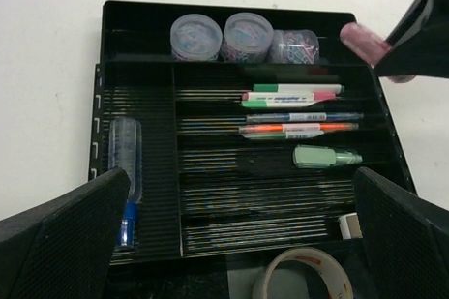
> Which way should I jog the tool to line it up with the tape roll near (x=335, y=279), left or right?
right
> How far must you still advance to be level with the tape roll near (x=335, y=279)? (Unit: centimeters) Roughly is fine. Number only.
5
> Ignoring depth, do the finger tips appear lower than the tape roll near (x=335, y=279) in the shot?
no
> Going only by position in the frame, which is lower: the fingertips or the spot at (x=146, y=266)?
the spot at (x=146, y=266)
